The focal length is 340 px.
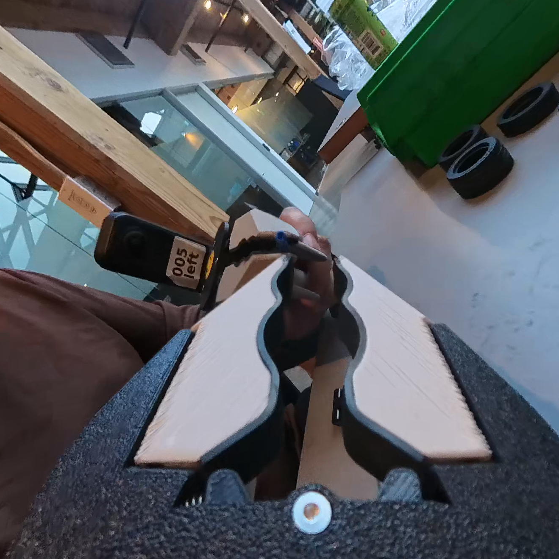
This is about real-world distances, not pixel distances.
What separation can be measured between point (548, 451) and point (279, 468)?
0.981ft

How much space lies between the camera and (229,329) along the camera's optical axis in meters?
0.10

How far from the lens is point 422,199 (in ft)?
1.09

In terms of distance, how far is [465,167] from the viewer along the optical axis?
0.881 feet

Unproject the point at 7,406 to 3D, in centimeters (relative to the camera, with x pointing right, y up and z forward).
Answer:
(-21.6, -10.4, 29.7)

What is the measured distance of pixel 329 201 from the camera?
4608mm

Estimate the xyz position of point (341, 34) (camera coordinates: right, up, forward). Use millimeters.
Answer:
(147, 551, 784)

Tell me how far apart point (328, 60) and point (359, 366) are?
2.992ft

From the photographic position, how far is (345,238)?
0.45 metres

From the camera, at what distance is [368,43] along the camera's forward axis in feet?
2.02

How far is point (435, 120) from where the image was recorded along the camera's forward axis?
33.8 cm

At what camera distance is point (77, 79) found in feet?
11.17

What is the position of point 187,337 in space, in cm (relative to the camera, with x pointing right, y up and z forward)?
(-2.4, -1.6, 9.4)

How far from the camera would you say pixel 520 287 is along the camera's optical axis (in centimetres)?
16.3
